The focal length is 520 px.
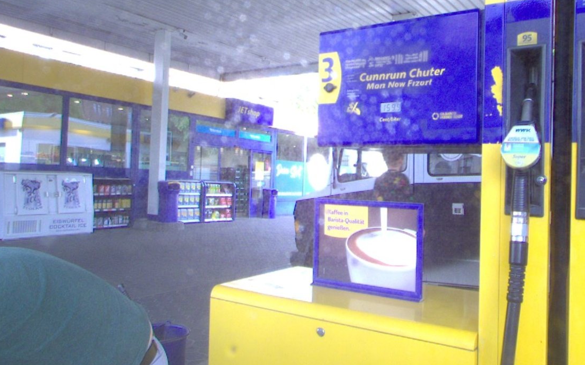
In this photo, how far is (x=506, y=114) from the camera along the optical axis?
4.40 feet

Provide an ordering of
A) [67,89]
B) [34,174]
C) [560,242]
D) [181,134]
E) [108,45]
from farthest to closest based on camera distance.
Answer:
[181,134], [108,45], [67,89], [34,174], [560,242]

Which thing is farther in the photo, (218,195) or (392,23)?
(218,195)

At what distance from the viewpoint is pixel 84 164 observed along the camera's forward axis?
40.3 ft

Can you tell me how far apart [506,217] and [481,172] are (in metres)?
4.17

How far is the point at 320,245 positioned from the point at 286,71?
10161mm

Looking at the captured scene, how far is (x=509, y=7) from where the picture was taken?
1120 mm

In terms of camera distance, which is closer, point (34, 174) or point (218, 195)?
point (34, 174)

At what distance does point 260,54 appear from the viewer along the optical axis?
1454 centimetres

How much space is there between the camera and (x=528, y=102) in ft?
4.20

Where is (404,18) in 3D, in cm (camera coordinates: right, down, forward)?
(29, -41, 132)

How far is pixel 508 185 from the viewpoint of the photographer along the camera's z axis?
4.49 feet

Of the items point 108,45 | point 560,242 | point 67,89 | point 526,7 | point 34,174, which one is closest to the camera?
point 526,7

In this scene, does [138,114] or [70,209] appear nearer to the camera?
[70,209]

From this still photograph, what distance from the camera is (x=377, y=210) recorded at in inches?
192

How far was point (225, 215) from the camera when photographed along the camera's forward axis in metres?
15.1

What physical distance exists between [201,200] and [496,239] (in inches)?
400

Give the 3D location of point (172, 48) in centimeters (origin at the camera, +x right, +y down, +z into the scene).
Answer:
(-289, -312, 1261)

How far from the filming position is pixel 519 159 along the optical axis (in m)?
1.17

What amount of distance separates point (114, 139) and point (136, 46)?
4572mm

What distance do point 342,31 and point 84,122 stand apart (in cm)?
1752

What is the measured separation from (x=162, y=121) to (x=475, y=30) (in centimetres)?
1190

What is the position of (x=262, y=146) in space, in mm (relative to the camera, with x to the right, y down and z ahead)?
(-990, -1134, 17030)
